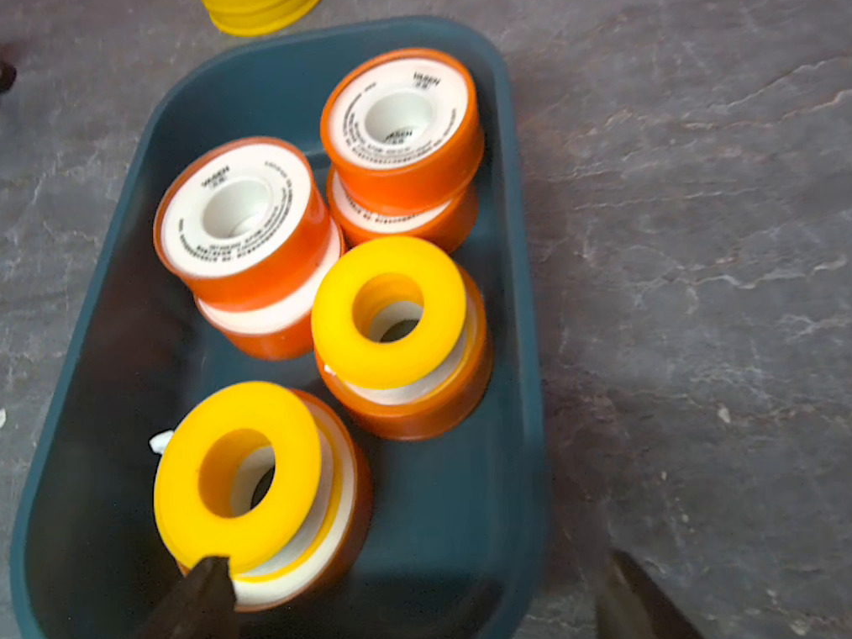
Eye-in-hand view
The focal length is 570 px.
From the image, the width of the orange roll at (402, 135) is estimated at 6.8 cm.
